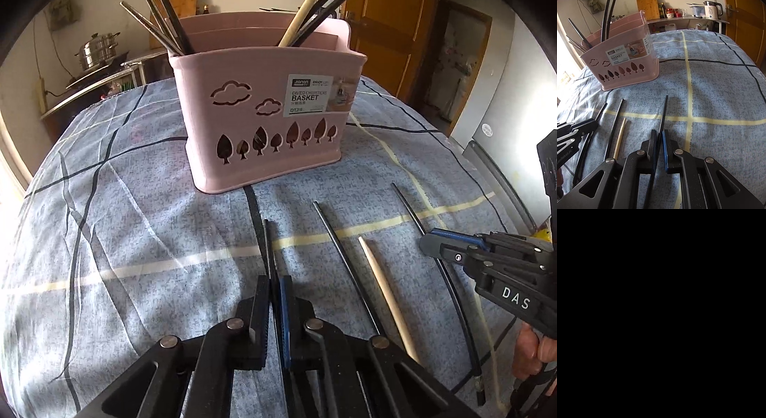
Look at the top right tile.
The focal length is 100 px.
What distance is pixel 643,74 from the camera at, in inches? 7.5 inches
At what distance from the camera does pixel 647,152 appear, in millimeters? 81 millimeters
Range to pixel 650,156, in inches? 3.0 inches
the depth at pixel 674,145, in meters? 0.090 meters
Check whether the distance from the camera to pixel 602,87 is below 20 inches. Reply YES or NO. YES
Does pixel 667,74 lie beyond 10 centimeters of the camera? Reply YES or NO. YES
